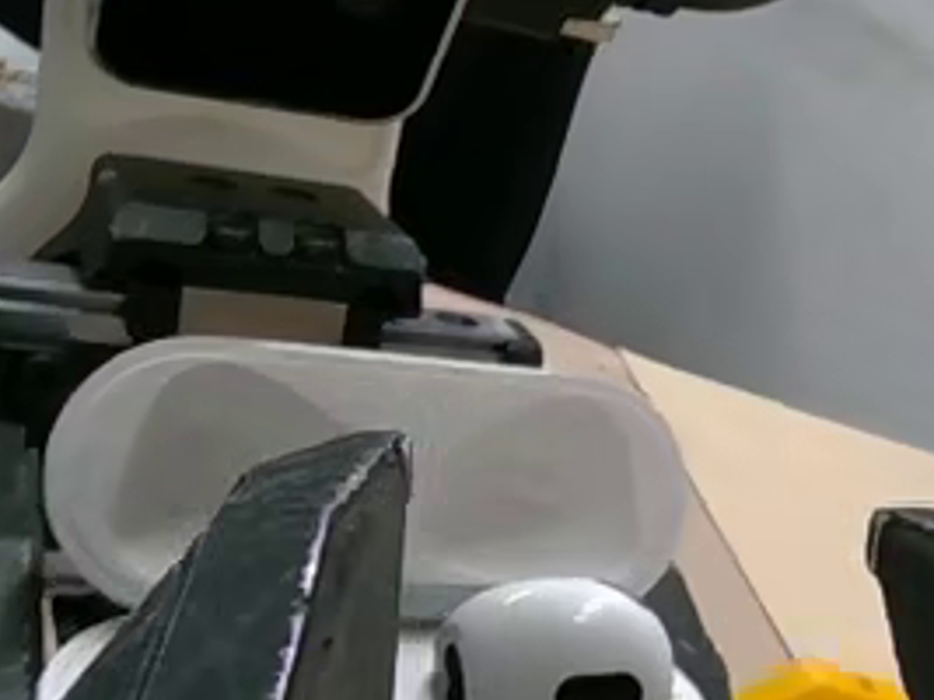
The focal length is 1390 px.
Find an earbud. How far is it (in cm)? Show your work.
Pixel: (554, 666)
Edges: (439, 653), (671, 686)
Span in the image = sqrt((671 - 439)**2 + (686 - 653)**2) = 234 px
Real span ~ 1.9 cm
Depth = focal length * real span / span in the image = 1390 * 1.9 / 234 = 11.3 cm
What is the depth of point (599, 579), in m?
0.127
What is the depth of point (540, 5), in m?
0.174
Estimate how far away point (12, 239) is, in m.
0.176
